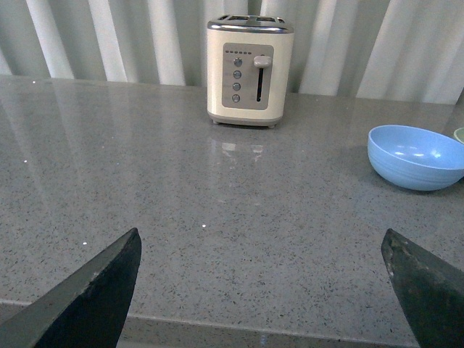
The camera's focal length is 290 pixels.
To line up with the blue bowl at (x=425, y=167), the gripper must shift right.
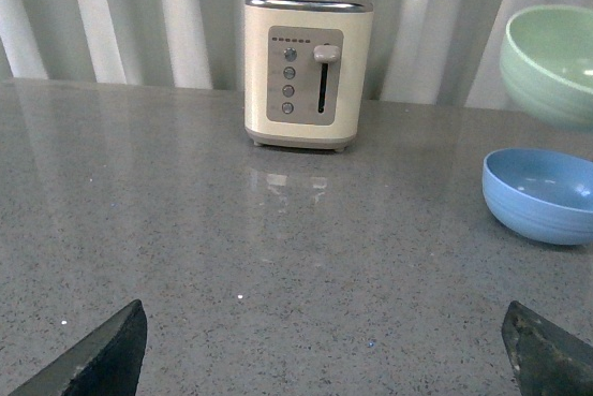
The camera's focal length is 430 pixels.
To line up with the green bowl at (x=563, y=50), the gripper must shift right.
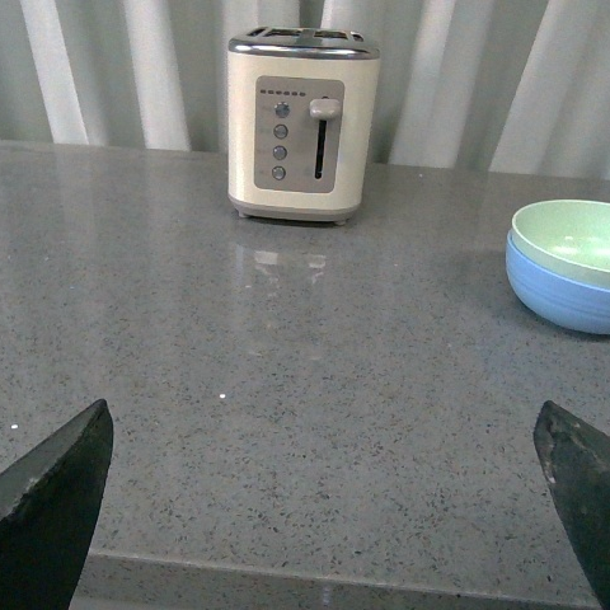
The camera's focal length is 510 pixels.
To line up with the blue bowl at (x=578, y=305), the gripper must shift right.
